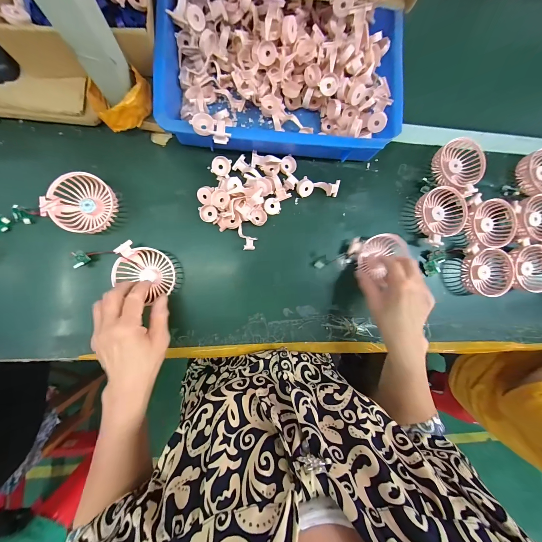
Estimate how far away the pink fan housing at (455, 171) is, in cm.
44.3
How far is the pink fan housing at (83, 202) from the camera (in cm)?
36.5
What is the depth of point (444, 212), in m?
0.421
